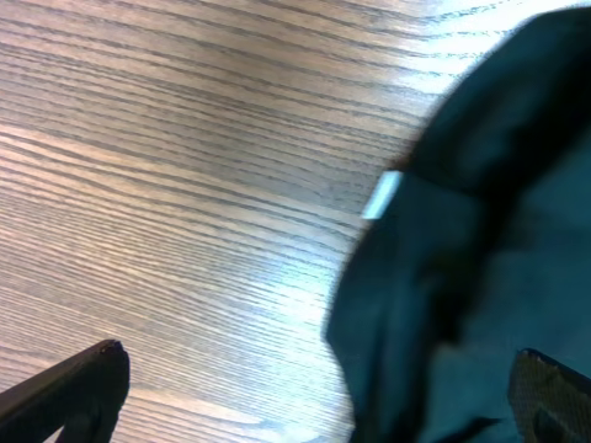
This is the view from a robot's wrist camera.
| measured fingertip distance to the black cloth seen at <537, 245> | 13.9 cm |
